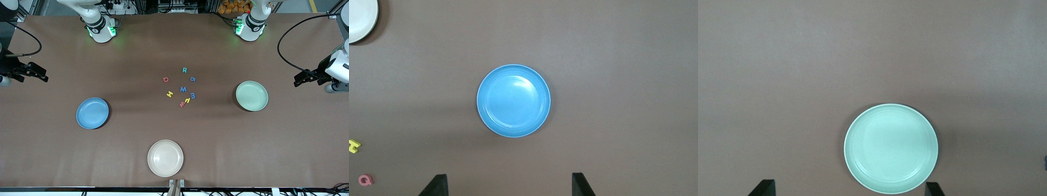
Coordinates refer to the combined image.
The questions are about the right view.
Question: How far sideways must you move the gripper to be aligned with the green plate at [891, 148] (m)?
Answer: right 0.063 m

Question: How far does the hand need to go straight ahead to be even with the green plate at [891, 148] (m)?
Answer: 0.387 m

